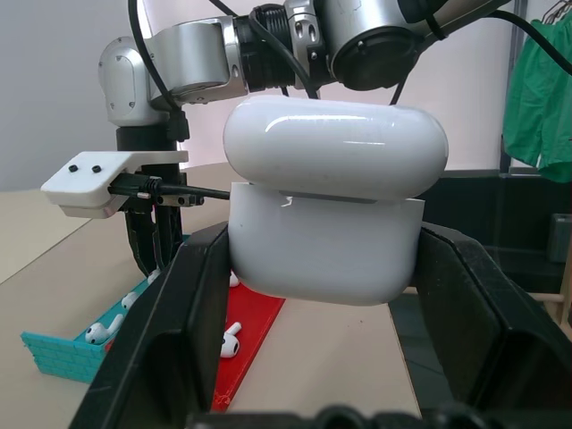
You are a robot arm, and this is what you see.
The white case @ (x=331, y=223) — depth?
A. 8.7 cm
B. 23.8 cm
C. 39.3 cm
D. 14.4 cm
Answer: A.
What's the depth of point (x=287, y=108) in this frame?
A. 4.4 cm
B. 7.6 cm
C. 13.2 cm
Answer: B.
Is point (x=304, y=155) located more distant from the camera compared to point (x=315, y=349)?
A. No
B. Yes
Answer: A.
